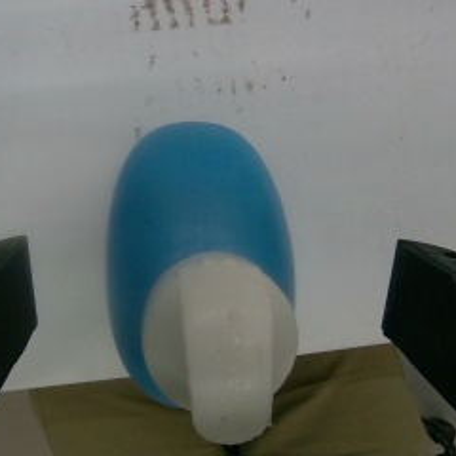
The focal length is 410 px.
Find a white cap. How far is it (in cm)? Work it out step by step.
Pixel: (219, 327)
Edges: (163, 273), (273, 399)
Apparent size = √((273 - 163)² + (399 - 273)²) = 167 px
Physical size ≈ 3.4 cm
Distance from the camera = focal length · physical size / apparent size = 410 · 3.4 / 167 = 8.3 cm
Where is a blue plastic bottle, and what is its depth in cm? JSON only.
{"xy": [198, 240], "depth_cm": 9.9}
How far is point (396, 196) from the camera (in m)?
0.28
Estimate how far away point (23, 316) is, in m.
0.09
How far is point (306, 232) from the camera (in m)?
0.28
